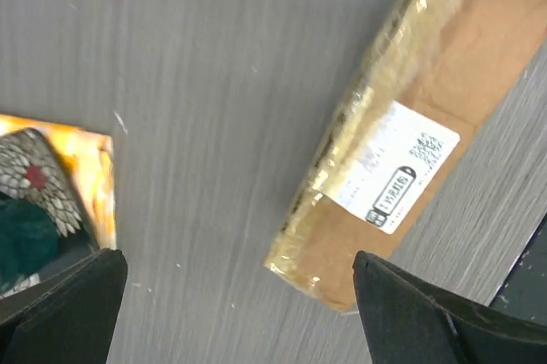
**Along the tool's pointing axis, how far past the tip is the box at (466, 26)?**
13.0 cm

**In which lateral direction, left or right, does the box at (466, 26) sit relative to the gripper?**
Right

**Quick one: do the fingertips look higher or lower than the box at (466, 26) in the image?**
Lower

